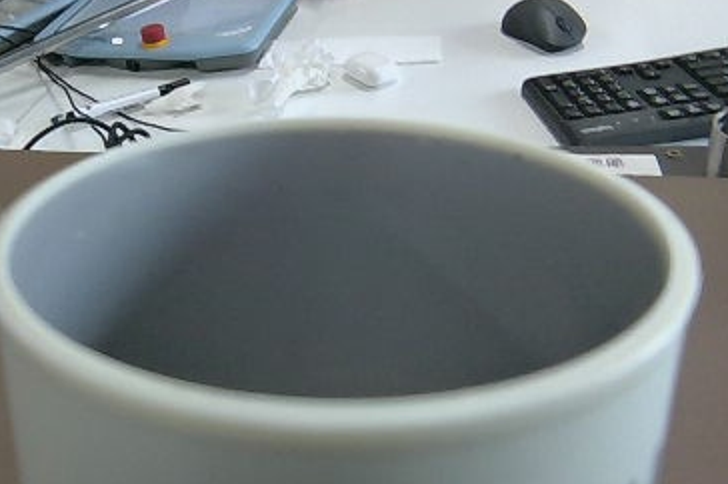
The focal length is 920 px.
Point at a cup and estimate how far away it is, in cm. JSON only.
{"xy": [339, 371], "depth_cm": 15.5}
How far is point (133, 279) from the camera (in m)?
0.138
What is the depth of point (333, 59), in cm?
106.6
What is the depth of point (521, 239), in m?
0.135
